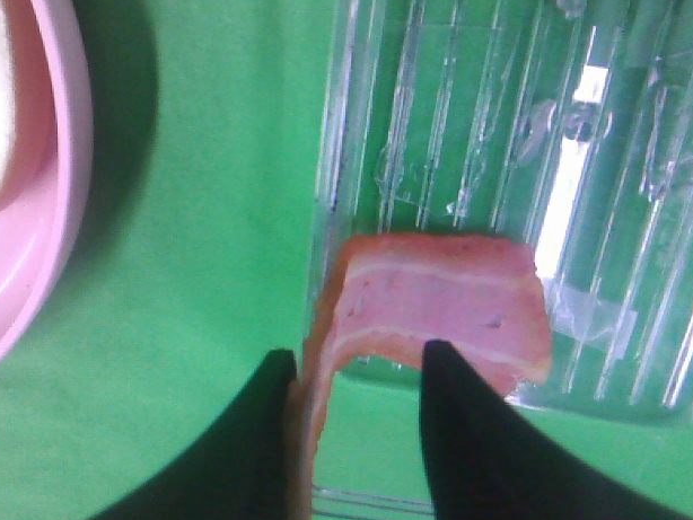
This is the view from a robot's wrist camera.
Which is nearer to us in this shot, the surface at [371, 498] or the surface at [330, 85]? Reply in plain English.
Measured from the camera, the closer of the surface at [371, 498] and the surface at [330, 85] is the surface at [330, 85].
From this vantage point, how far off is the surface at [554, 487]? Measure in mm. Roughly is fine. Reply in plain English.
In camera coordinates, the surface at [554, 487] has a depth of 69 mm.
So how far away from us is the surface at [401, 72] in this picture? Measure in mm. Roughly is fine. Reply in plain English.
Seen from the camera, the surface at [401, 72] lies at a depth of 155 mm.
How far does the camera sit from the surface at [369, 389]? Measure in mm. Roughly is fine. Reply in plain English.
The distance between the camera and the surface at [369, 389] comes out to 191 mm.
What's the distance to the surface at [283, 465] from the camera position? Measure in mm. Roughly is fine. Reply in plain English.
The range from the camera to the surface at [283, 465] is 104 mm.
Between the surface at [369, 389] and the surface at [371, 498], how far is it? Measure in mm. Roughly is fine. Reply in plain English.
As the crow flies, the surface at [371, 498] to the surface at [369, 389] is 44 mm.
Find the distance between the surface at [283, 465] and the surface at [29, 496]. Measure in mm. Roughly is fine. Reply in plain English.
In the real scene, the surface at [283, 465] and the surface at [29, 496] are separated by 164 mm, point to point.
